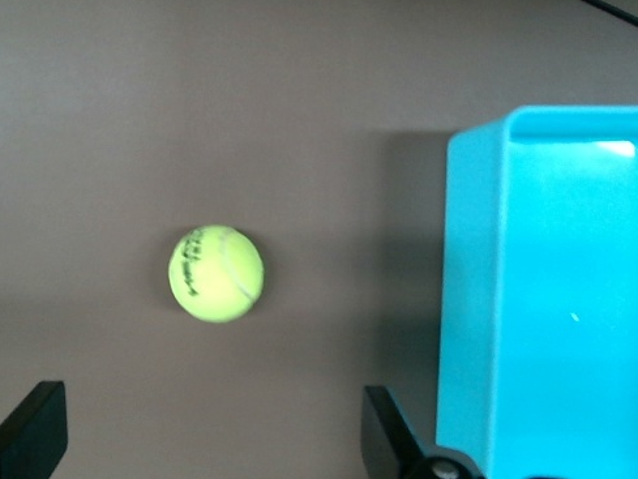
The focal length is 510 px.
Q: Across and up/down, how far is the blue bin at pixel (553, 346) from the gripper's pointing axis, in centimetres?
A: You'd move 27.3 cm to the right and 8.6 cm down.
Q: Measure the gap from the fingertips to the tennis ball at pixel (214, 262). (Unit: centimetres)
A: About 17.8 cm.
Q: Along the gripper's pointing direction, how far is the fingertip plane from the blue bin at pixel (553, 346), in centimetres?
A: Around 25.5 cm to go.
